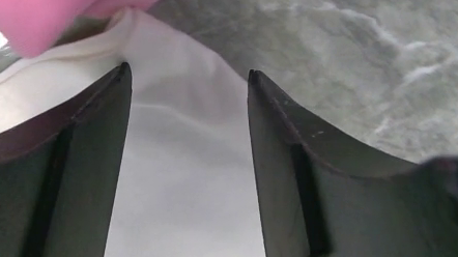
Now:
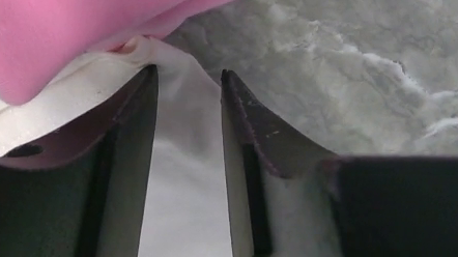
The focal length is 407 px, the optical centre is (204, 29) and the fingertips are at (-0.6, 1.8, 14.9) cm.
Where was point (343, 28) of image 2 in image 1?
out of view
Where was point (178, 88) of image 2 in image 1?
[170, 55]
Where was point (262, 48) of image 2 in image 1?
[249, 8]
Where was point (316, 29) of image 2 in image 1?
out of view
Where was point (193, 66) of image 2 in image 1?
[182, 38]
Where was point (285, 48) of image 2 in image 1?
[269, 7]
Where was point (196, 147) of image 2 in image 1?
[192, 106]
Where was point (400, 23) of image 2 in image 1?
out of view
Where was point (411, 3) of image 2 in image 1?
out of view
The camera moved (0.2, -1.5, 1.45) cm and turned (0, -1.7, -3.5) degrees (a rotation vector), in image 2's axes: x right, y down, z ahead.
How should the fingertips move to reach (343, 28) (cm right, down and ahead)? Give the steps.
Same point in image 1: out of view, so can't triangulate
Depth by eye ≈ 16.4 cm
Right of the camera = (x - centre x) * depth / focal length = (343 - 204) * 16.4 / 407 = 5.6 cm
Down from the camera = (y - centre y) * depth / focal length = (28 - 29) * 16.4 / 407 = 0.0 cm
Offset = (right, down, depth) - fingertips = (5.6, 0.0, 16.4) - (-0.6, 1.8, 14.9) = (6.2, -1.8, 1.5) cm
Between the fingers? no
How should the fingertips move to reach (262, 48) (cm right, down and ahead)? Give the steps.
Same point in image 1: (249, 8)
Lens distortion: small
With the camera's turn undone = (249, 8) rotated by (0, 1.7, 3.5) degrees = (262, 11)
Disparity in y = 11 - 48 = -37 px
Pixels from centre = 11 - 29 = -18 px
Depth = (focal length * move down - pixels from centre * move ahead) / disparity = (407 * (-1.5) - (-18) * 1.45) / (-37) = (-610.5 - (-26.1)) / (-37) = -584.4 / (-37) = 15.8 cm
Right of the camera = (x - centre x) * depth / focal length = (262 - 204) * 15.8 / 407 = 2.3 cm
Down from the camera = (y - centre y) * depth / focal length = (48 - 29) * 15.8 / 407 = 0.7 cm
Offset = (right, down, depth) - fingertips = (2.3, 0.7, 15.8) - (-0.6, 1.8, 14.9) = (2.9, -1.1, 0.9) cm
Between the fingers? maybe
